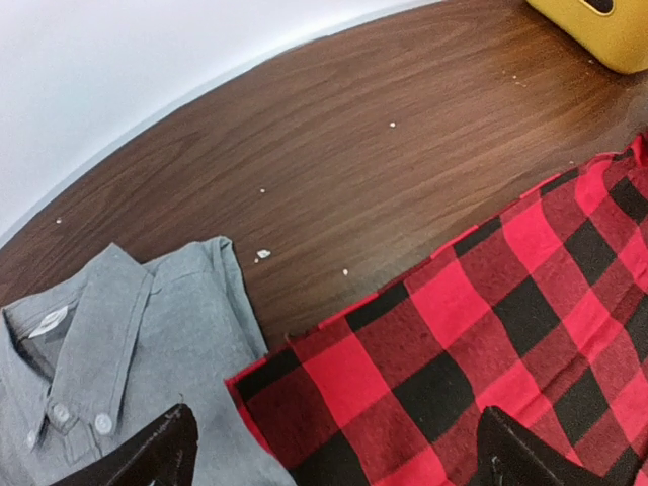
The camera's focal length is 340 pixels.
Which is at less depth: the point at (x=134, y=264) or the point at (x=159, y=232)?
The point at (x=134, y=264)
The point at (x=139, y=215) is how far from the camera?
24.0 cm
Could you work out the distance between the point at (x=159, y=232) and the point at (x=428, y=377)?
21.0 cm
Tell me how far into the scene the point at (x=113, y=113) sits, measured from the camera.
26.2 cm
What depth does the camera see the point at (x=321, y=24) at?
30.1 cm
